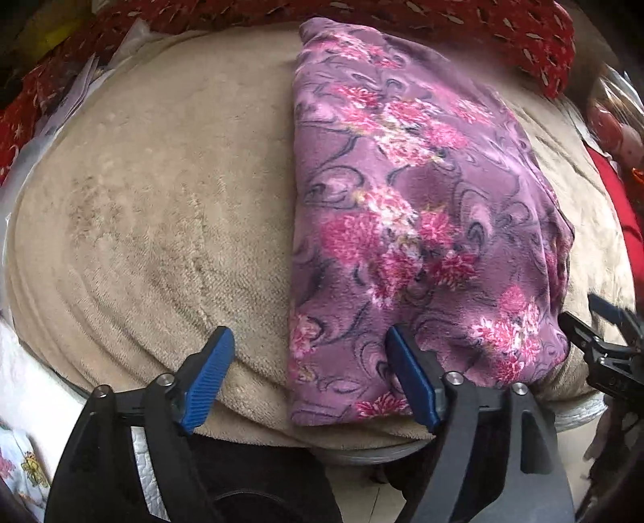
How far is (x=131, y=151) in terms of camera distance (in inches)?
6.22

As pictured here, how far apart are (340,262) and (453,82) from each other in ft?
0.66

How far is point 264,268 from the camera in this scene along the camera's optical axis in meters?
0.13

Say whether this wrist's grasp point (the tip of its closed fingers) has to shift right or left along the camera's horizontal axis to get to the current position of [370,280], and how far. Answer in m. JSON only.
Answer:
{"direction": "right", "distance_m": 0.025}

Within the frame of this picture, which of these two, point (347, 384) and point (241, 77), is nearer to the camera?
point (347, 384)

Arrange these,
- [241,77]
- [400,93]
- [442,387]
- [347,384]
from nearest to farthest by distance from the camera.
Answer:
[442,387] → [347,384] → [400,93] → [241,77]

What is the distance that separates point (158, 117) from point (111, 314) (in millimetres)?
178

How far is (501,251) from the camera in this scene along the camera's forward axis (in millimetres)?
92

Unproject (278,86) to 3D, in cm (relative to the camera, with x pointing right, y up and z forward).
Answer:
(-2.7, 16.0, 18.4)

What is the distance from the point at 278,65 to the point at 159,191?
0.605 feet

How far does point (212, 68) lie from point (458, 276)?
1.016 ft

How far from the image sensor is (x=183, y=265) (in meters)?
0.13

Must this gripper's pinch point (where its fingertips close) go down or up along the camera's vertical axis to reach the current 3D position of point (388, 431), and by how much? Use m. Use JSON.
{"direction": "down", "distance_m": 0.065}

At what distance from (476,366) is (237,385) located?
12.5cm

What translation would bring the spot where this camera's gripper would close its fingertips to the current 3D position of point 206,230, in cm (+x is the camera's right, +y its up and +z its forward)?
(-5.9, 5.3, 0.5)

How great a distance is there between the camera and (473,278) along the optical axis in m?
0.09

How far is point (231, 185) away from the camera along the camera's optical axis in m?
0.15

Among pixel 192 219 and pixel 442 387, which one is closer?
pixel 442 387

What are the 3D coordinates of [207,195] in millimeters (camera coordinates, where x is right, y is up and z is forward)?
(-63, 41, 143)

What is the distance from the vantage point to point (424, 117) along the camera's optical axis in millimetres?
116

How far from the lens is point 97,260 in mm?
131

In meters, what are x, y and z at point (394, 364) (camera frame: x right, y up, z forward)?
(0.036, -0.042, 0.091)

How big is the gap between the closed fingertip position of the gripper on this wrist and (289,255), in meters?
0.04

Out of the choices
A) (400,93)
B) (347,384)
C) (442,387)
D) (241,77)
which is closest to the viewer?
(442,387)

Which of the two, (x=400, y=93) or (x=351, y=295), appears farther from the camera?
(x=400, y=93)

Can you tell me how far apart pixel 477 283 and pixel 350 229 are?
0.213 feet

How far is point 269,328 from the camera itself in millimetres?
125
